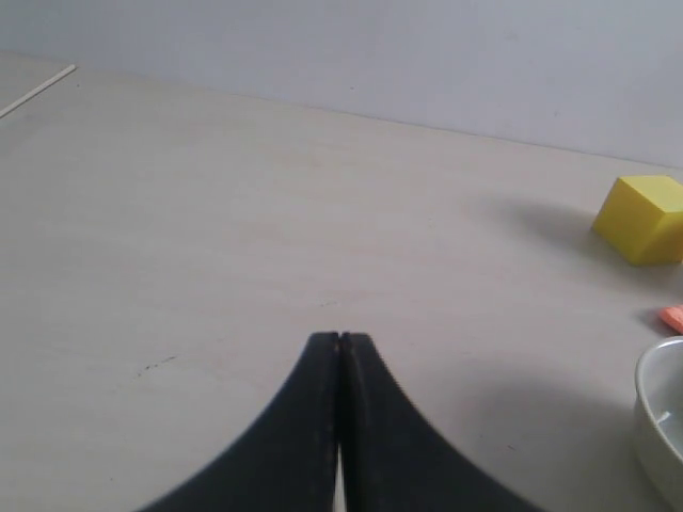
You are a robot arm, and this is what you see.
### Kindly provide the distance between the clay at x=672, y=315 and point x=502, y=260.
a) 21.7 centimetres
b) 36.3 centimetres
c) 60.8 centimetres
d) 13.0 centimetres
d

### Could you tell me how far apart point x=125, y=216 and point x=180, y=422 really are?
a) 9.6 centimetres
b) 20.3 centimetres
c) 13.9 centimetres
b

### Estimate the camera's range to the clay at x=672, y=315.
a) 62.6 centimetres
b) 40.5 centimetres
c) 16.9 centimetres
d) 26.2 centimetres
b

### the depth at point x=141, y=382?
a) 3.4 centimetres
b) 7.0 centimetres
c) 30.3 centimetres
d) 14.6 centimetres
c

